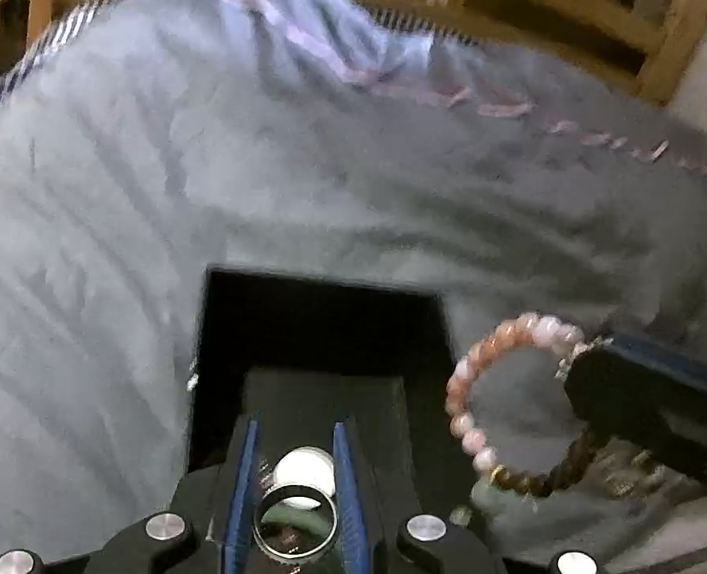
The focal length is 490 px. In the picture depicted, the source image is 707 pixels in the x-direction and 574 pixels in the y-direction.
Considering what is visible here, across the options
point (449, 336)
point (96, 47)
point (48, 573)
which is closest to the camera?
point (48, 573)

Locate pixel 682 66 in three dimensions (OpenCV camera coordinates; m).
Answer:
(0.792, -0.529, 0.884)

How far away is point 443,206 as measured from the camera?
1.249 ft

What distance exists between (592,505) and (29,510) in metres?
0.29

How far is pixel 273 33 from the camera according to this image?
0.42m

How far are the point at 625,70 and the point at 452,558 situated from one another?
121.9cm

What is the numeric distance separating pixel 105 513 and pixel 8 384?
6.9 cm

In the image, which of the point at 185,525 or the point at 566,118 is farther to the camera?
the point at 566,118

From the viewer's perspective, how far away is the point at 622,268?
1.329 ft

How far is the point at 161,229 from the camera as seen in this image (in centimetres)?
27.4

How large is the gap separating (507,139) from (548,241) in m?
0.16

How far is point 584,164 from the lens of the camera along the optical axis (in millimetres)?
520

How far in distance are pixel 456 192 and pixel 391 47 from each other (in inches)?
11.13

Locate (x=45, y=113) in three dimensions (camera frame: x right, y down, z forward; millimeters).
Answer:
(-194, -117, 258)

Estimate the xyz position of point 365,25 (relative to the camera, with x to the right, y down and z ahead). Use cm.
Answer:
(2.2, -32.0, 54.1)

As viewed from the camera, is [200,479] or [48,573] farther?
[200,479]

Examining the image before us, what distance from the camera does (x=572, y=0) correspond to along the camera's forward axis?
2.538 feet

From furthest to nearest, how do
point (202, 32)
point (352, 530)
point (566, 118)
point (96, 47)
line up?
point (566, 118) > point (202, 32) > point (96, 47) > point (352, 530)

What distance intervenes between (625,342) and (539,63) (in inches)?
26.83

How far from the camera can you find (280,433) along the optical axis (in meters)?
0.24

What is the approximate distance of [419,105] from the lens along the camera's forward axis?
0.50 metres

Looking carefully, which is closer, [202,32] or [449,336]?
[449,336]

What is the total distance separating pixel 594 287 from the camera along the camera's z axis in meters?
0.38
